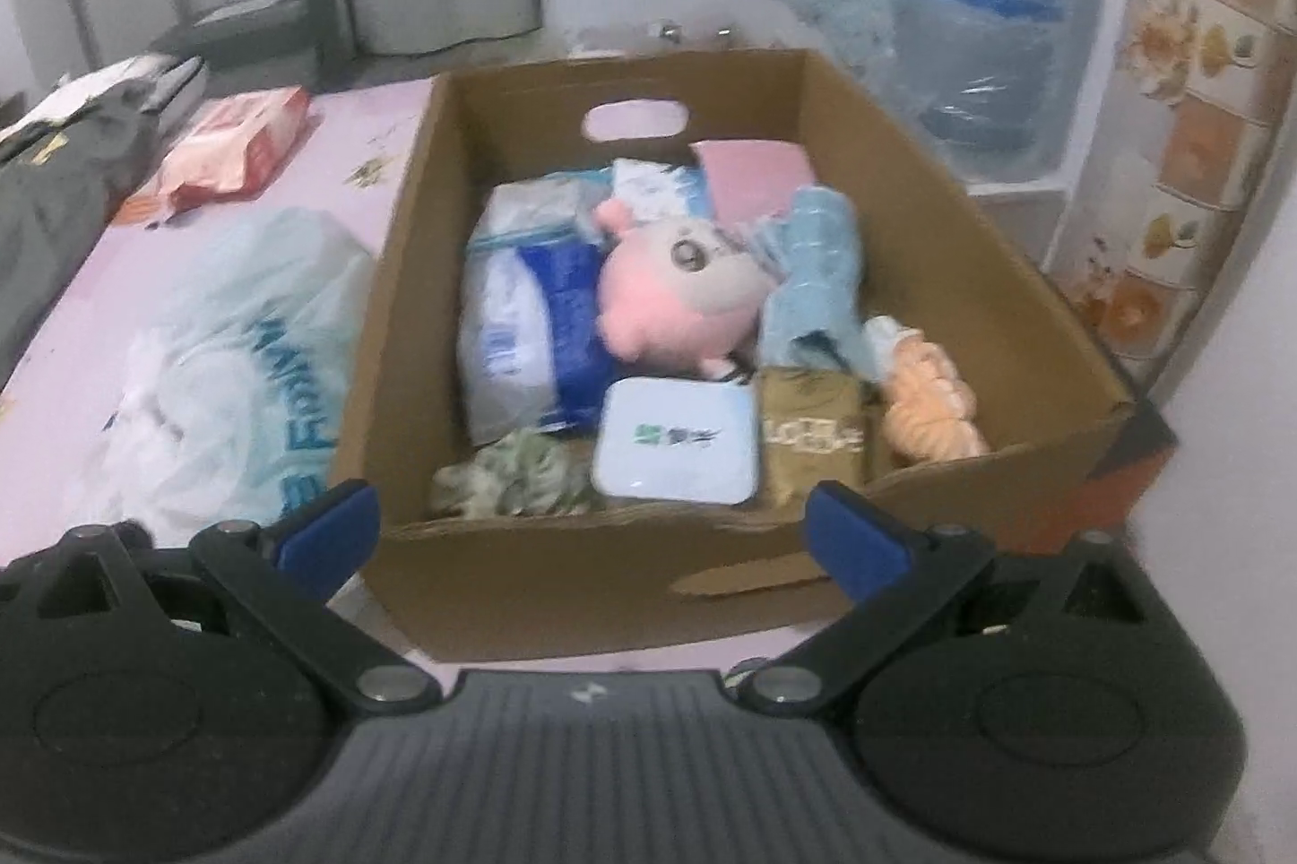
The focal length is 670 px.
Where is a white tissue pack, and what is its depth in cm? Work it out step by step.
Location: (675, 443)
Edges: (598, 436), (760, 446)
Apparent size = √((760 - 598)² + (446 - 436)²) = 162 px
Physical size ≈ 6.7 cm
Depth = focal length × physical size / apparent size = 670 × 6.7 / 162 = 27.7 cm
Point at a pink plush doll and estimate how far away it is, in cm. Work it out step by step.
Location: (679, 290)
Edges: (601, 277), (759, 315)
Apparent size = √((759 - 601)² + (315 - 277)²) = 163 px
Physical size ≈ 8.7 cm
Depth = focal length × physical size / apparent size = 670 × 8.7 / 163 = 35.8 cm
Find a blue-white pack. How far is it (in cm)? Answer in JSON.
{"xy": [527, 313], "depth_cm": 35.8}
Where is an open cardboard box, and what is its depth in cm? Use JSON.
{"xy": [921, 205], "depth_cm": 34.7}
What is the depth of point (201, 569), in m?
0.073
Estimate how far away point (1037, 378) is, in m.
0.254
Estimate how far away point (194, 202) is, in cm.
58.3
